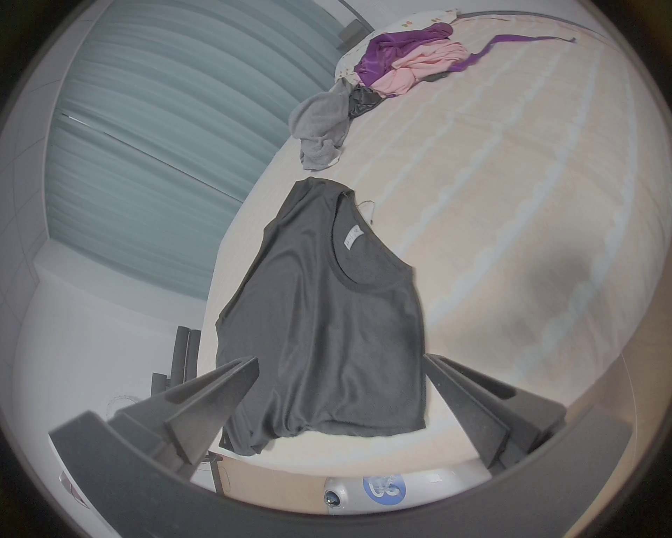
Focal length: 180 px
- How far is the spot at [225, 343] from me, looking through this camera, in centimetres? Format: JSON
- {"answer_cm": 46.0}
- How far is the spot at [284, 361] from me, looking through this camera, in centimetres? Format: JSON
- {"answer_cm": 23.5}
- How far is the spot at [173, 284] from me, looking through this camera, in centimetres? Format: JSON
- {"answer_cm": 189.4}
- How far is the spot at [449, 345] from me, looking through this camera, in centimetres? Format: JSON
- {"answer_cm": 12.1}
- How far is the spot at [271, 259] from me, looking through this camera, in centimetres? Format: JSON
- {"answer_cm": 40.1}
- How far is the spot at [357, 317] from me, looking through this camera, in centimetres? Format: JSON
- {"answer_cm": 18.9}
